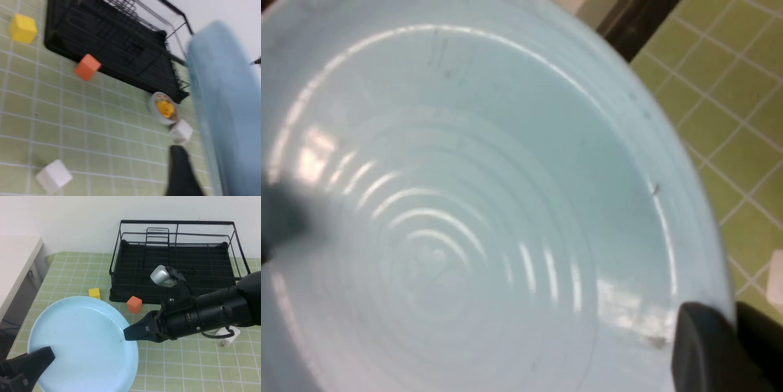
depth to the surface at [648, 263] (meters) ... 0.140
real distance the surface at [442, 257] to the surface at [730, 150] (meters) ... 0.293
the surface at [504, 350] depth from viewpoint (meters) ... 0.174
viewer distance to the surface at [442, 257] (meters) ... 0.182
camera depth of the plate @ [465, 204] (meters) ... 0.174
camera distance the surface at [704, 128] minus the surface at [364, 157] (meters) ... 0.226
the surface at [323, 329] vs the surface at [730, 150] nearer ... surface at [323, 329]
